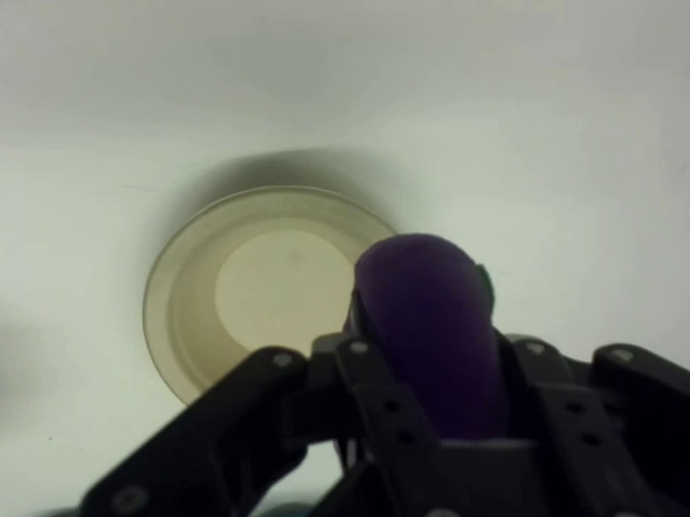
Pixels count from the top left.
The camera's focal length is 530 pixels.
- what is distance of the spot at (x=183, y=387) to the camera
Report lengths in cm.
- It's 30.1 cm away.
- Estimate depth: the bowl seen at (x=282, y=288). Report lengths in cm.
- Close to 31.9 cm.
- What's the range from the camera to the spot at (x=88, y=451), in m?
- 0.355 m from the camera.
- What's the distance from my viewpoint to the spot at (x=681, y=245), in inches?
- I'd estimate 13.3 in.
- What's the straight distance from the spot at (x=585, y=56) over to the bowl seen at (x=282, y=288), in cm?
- Straight line: 20.8 cm.
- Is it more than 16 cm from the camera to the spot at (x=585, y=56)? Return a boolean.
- True
